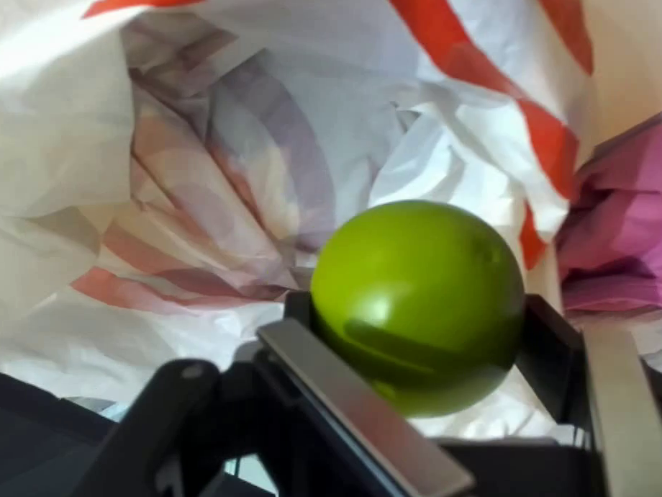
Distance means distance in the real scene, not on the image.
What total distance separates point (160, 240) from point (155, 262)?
0.024m

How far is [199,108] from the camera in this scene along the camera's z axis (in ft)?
0.819

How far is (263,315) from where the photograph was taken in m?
0.336

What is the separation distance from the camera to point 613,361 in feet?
0.393

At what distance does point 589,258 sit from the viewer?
0.976ft

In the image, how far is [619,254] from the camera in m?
0.293

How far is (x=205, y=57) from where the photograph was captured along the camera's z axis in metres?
0.221

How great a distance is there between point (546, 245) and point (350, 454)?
176 millimetres

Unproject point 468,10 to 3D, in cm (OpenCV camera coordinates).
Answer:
(3.9, -6.7, 15.0)

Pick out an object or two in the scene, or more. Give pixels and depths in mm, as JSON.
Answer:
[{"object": "smooth olive-green pear", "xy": [415, 274], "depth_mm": 125}]

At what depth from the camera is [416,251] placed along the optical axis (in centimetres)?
12.7

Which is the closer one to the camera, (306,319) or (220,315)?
(306,319)

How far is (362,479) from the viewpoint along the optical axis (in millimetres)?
82

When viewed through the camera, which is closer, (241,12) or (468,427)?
(241,12)

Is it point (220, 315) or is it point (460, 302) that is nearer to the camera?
point (460, 302)

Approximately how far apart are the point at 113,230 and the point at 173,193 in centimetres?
5.6

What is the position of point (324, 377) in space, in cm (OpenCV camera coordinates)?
(-0.1, 2.5, 10.2)
